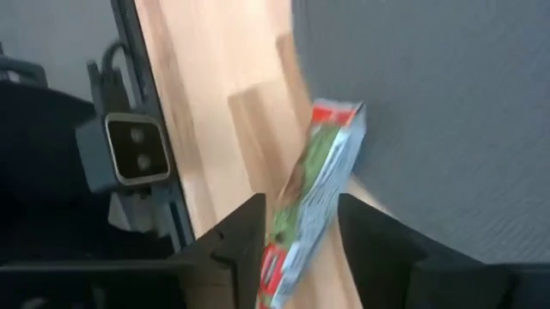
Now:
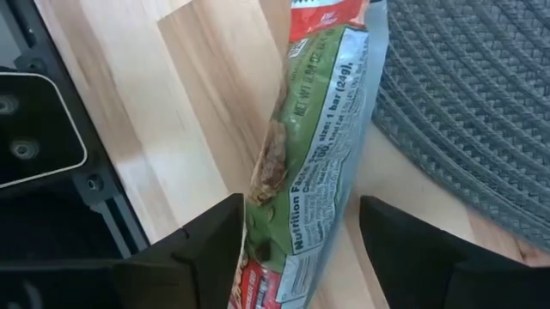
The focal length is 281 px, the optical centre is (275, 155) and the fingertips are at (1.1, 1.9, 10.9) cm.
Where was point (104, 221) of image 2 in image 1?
[166, 217]
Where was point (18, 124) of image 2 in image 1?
[142, 147]
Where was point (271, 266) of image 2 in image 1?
[282, 246]
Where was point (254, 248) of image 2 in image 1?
[274, 236]
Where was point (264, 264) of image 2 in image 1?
[277, 245]
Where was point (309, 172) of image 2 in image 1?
[312, 196]
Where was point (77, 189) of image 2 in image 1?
[152, 193]
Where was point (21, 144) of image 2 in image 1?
[142, 157]
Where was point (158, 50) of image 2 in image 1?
[225, 113]
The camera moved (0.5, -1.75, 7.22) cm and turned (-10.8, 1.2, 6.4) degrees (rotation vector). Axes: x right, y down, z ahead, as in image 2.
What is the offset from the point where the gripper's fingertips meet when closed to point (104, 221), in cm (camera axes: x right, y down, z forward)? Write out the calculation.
Same point in image 1: (166, 217)
Lens distortion: small
Without the rotation = (166, 217) rotated by (10.8, -1.2, -6.4) degrees = (167, 175)
Parallax in x = 167 - 104 = 63 px
Pixels from centre = 167 - 275 = -108 px
Depth = (focal length * move right - pixels from centre * move ahead) / parallax = (281 * 0.5 - (-108) * 7.22) / 63 = (140.5 - (-779.76)) / 63 = 920.26 / 63 = 14.6 cm
Right of the camera = (x - centre x) * depth / focal length = (104 - 275) * 14.6 / 281 = -8.9 cm
Down from the camera = (y - centre y) * depth / focal length = (221 - 155) * 14.6 / 281 = 3.4 cm
Offset = (right, down, depth) - fingertips = (-8.9, 3.4, 14.6) - (1.1, 1.9, 10.9) = (-10.0, 1.5, 3.7) cm
Between the fingers? no
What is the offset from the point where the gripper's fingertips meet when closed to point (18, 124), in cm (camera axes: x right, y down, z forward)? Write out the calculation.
Same point in image 1: (142, 147)
Lens distortion: small
Without the rotation = (142, 147) rotated by (10.8, -1.2, -6.4) degrees = (129, 109)
Parallax in x = 129 - 18 = 111 px
Pixels from centre = 129 - 275 = -146 px
Depth = (focal length * move right - pixels from centre * move ahead) / parallax = (281 * 0.5 - (-146) * 7.22) / 111 = (140.5 - (-1054.12)) / 111 = 1194.62 / 111 = 10.8 cm
Right of the camera = (x - centre x) * depth / focal length = (18 - 275) * 10.8 / 281 = -9.9 cm
Down from the camera = (y - centre y) * depth / focal length = (124 - 155) * 10.8 / 281 = -1.2 cm
Offset = (right, down, depth) - fingertips = (-9.9, -1.2, 10.8) - (1.1, 1.9, 10.9) = (-11.0, -3.1, -0.1) cm
Between the fingers? no
